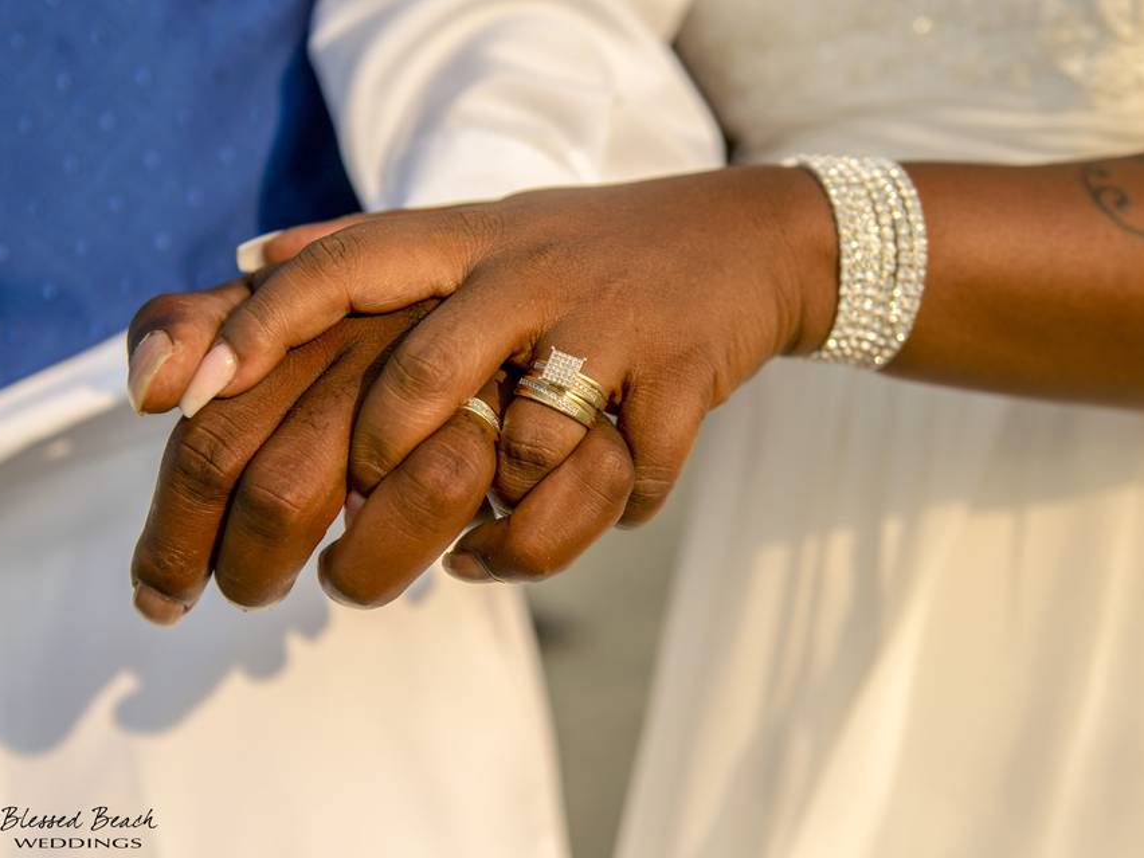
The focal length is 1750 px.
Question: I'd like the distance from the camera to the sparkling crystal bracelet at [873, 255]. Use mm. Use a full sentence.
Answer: Relative to the camera, the sparkling crystal bracelet at [873, 255] sits at a depth of 490 mm.

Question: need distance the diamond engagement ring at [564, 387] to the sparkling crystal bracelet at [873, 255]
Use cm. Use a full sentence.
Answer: Between the diamond engagement ring at [564, 387] and the sparkling crystal bracelet at [873, 255], the distance is 11.3 cm.

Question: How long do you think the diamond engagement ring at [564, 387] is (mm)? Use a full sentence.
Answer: Physically, the diamond engagement ring at [564, 387] is about 20 mm in length.

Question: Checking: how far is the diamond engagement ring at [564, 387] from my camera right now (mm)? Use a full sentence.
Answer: The diamond engagement ring at [564, 387] is at a depth of 427 mm.

